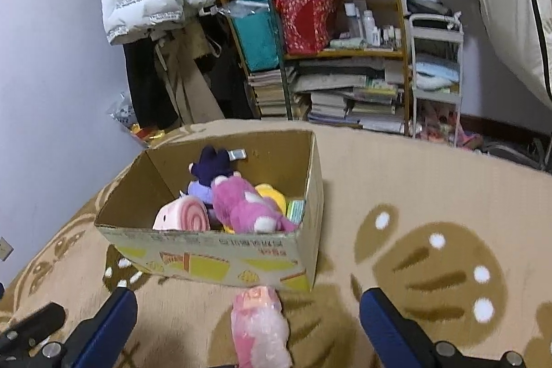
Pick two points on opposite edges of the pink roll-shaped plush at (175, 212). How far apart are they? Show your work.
Actual size ≈ 5.8 cm
Edge pixels: (158, 212), (206, 213)
Size in pixels = √((206 - 158)² + (213 - 212)²) = 48 px
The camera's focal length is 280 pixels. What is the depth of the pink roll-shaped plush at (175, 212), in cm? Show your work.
Distance = focal length × actual size / size in pixels = 280 × 5.8 / 48 = 33.8 cm
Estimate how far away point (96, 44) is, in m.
1.07
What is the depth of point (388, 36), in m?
0.83
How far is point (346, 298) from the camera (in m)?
0.28
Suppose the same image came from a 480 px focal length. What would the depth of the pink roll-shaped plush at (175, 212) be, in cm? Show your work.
Distance = focal length × actual size / size in pixels = 480 × 5.8 / 48 = 58.0 cm
